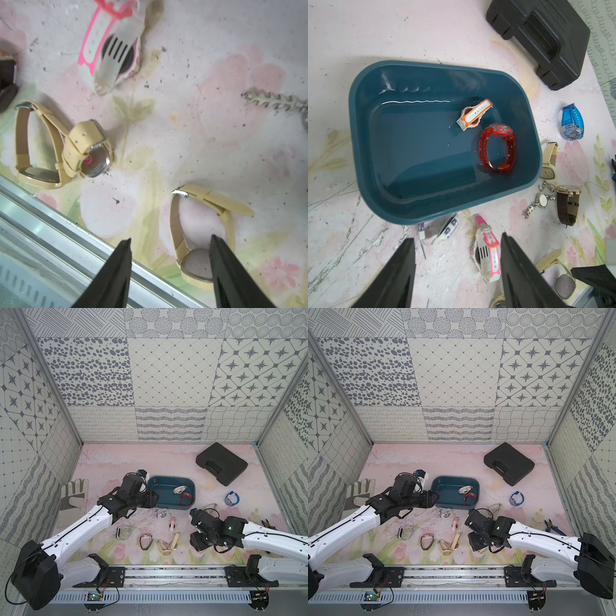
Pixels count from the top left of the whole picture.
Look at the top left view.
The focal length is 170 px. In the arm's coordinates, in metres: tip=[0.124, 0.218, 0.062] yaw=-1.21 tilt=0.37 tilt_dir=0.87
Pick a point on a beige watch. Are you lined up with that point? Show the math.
Beige watch: at (195, 262)
Going straight down, the gripper lands at: (182, 203)
Error right in the picture ≈ 0.013 m
Error up in the picture ≈ -0.038 m
Picture right, in the arm's axes = (cos(yaw), sin(yaw)) = (cos(-1.21), sin(-1.21)) = (0.353, -0.936)
Picture up, in the arm's axes = (-sin(yaw), cos(yaw)) = (0.936, 0.353)
Move = error right · picture right + error up · picture up = 0.013 · (0.353, -0.936) + (-0.038) · (0.936, 0.353) = (-0.031, -0.026) m
Goal = tip + move = (0.124, 0.218) + (-0.031, -0.026) = (0.093, 0.192) m
Distance to move = √((-0.031)² + (-0.026)²) = 0.040 m
Lined up (within 0.02 m)? 0.040 ≥ 0.02, so no
